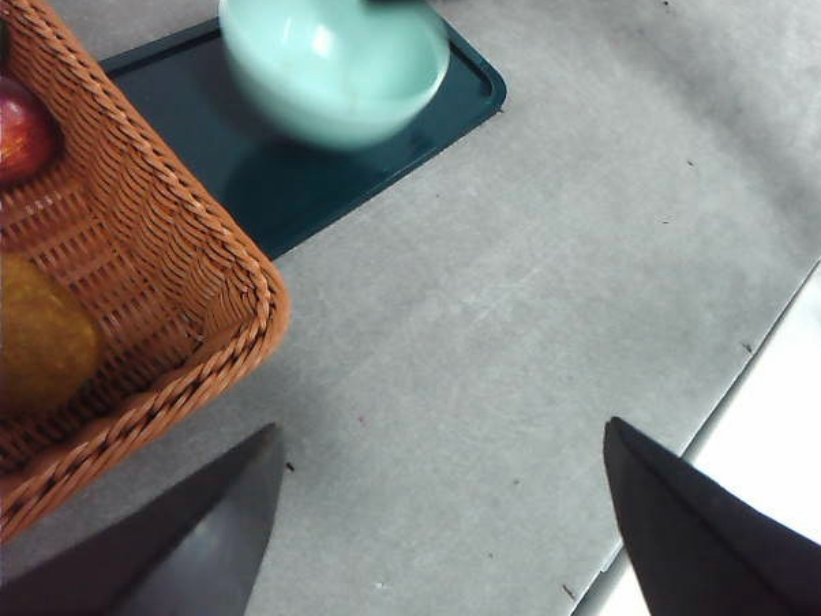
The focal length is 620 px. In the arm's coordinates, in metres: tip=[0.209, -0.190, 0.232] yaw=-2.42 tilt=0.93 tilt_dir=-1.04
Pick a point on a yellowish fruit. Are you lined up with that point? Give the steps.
Yellowish fruit: pixel (40, 340)
Going straight down, the gripper lands at: (342, 577)
Error right in the picture: about -0.136 m
Error up in the picture: about 0.077 m
Picture right, in the arm's axes = (cos(yaw), sin(yaw)) = (cos(-2.42), sin(-2.42)) = (-0.751, -0.661)
Picture up, in the arm's axes = (-sin(yaw), cos(yaw)) = (0.661, -0.751)
Move = error right * picture right + error up * picture up = -0.136 * (-0.751, -0.661) + 0.077 * (0.661, -0.751) = (0.153, 0.032) m
Target = tip + move = (0.209, -0.190) + (0.153, 0.032) = (0.362, -0.158) m
Distance to move = sqrt(0.153^2 + 0.032^2) = 0.156 m
Lined up (within 0.02 m)? 0.156 >= 0.02, so no
